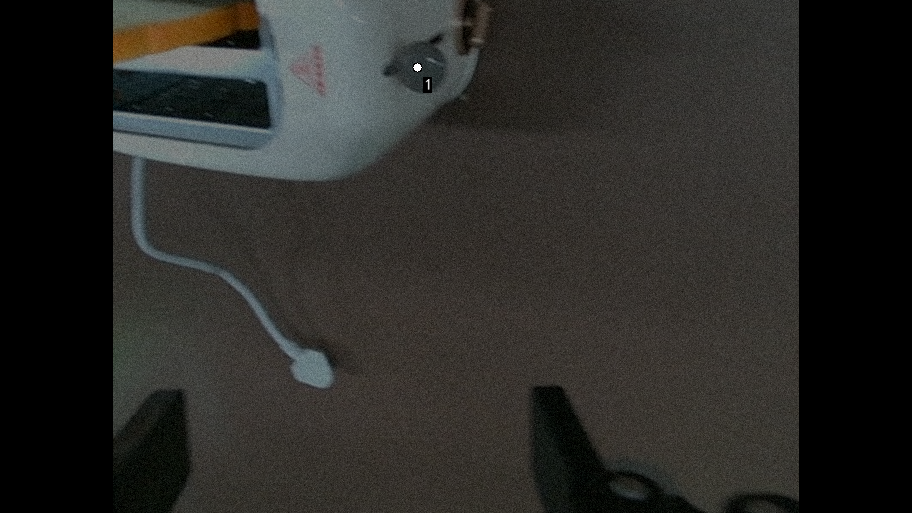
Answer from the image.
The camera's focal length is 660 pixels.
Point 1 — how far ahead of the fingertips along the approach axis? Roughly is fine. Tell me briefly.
Something like 16 centimetres.
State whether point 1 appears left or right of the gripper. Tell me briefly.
Looks like right.
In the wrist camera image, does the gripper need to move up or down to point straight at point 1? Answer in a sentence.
The answer is up.
